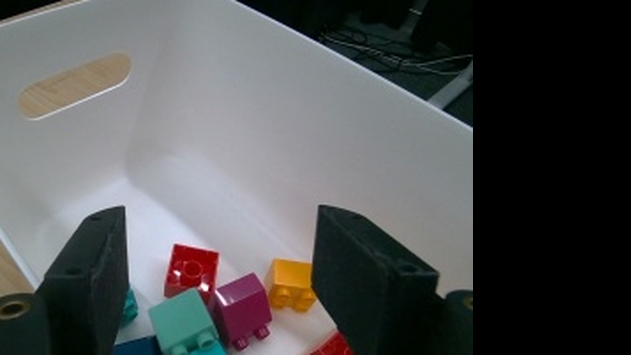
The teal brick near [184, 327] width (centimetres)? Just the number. 3.0
